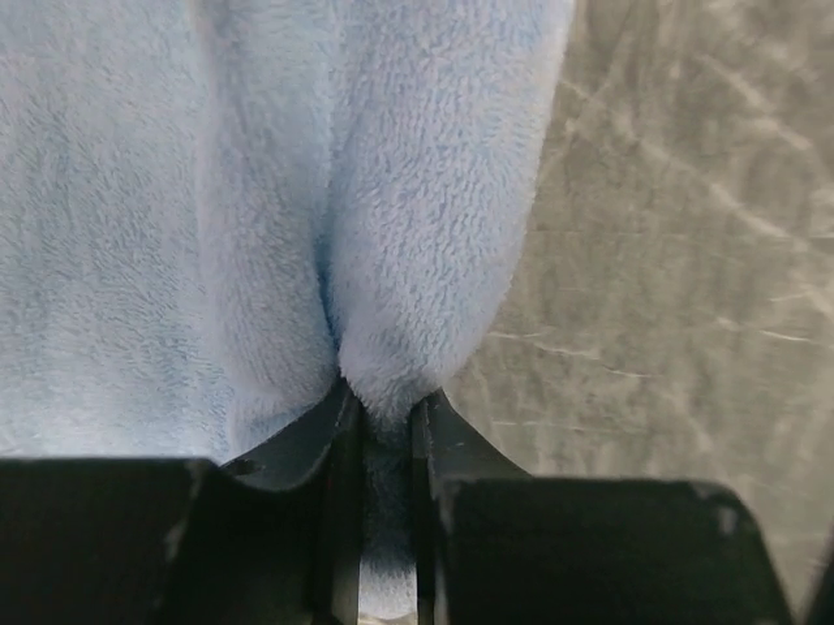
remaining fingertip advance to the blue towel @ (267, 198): 2.2 cm
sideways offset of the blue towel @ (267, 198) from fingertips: Left 3.1 cm
